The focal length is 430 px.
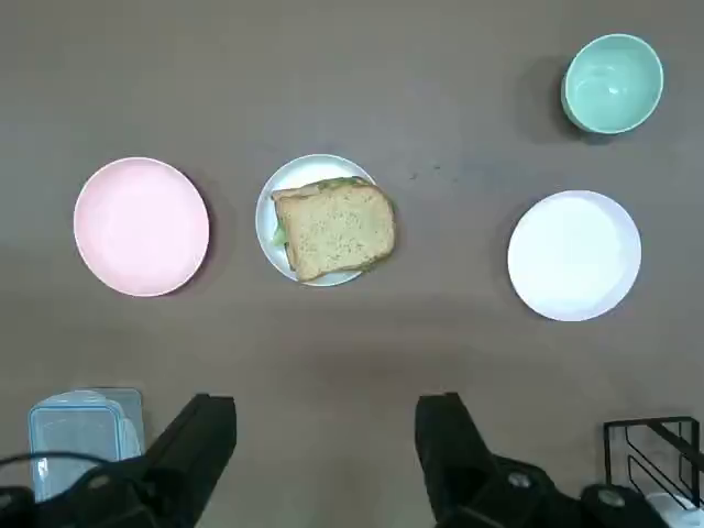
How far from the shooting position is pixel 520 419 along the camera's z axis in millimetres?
641

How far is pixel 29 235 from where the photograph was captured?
0.639m

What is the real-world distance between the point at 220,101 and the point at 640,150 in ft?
1.952

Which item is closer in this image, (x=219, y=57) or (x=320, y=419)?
(x=219, y=57)

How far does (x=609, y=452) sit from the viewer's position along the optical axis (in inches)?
25.07

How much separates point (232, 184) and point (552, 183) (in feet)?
1.500

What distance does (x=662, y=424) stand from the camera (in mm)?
630

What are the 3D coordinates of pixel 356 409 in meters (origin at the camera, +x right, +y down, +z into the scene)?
(0.002, 0.216, 0.649)

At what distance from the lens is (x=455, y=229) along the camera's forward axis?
2.004 ft

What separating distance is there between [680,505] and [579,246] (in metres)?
0.391

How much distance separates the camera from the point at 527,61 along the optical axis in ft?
1.903

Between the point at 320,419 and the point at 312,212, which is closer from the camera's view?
the point at 312,212

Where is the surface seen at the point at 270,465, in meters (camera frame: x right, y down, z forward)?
(-0.134, 0.311, 0.667)

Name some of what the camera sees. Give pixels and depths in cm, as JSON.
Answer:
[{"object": "sandwich", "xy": [332, 229], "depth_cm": 55.6}, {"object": "plate", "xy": [268, 208], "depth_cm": 60.5}]

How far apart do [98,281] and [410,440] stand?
535 millimetres

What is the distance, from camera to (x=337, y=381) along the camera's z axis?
64.5cm

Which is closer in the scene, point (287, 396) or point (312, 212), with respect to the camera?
point (312, 212)

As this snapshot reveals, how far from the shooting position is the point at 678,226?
59.8 centimetres
